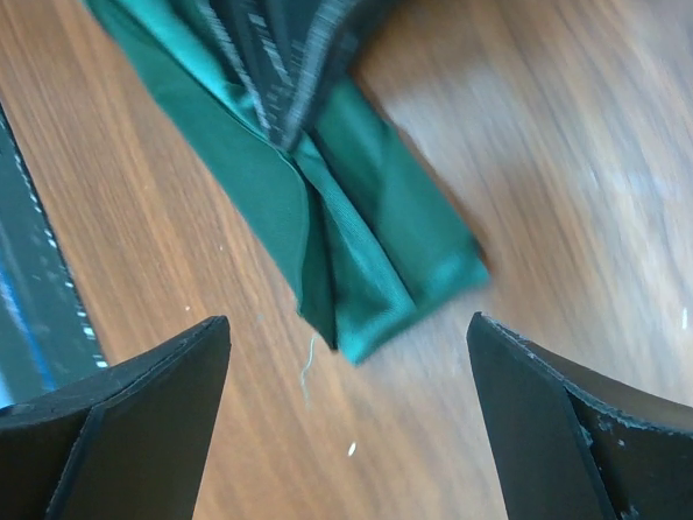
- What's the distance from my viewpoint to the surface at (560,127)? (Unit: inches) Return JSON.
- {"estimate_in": 7.7}
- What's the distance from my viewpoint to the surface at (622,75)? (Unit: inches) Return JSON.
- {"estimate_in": 7.2}
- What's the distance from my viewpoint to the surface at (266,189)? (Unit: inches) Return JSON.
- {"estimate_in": 9.5}
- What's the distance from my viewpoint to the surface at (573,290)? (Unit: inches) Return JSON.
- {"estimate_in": 7.9}
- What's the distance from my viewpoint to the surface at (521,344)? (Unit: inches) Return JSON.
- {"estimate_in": 4.5}
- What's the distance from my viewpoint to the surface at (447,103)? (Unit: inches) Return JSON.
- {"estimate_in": 8.3}
